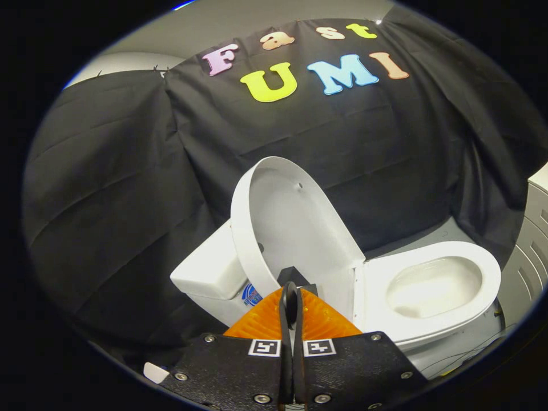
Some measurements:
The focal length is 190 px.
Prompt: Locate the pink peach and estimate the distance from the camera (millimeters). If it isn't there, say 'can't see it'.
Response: can't see it

Prompt: Does the tank sit beyond the 100 millimetres mark from the camera? If it isn't there, say 'can't see it'.
Response: yes

Prompt: Can you estimate how far the surface at (422, 202) is from the bowl seen at (433, 285)? Use a full sentence. If it isn't there, say 'can't see it'.
Response: Measured in 3D, the distance from the bowl seen at (433, 285) to the surface at (422, 202) is 804 millimetres.

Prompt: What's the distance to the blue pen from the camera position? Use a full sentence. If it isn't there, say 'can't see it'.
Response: can't see it

